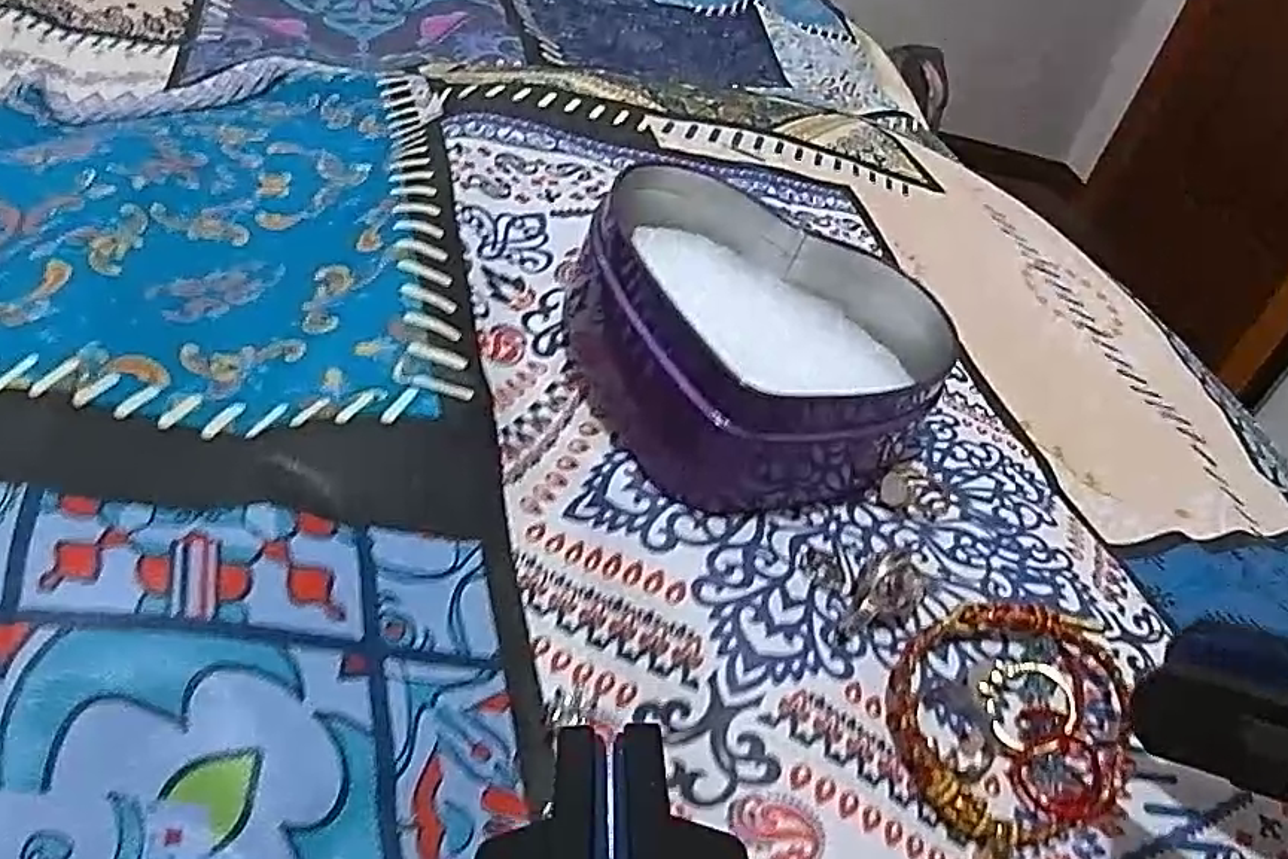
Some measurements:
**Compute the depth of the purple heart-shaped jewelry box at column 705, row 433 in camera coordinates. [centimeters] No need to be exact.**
around 19 centimeters

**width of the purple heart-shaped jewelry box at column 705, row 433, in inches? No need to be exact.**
around 3 inches

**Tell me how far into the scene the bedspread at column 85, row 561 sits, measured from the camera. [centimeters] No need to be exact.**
around 14 centimeters

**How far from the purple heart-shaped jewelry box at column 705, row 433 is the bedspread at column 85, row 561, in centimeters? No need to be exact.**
around 12 centimeters

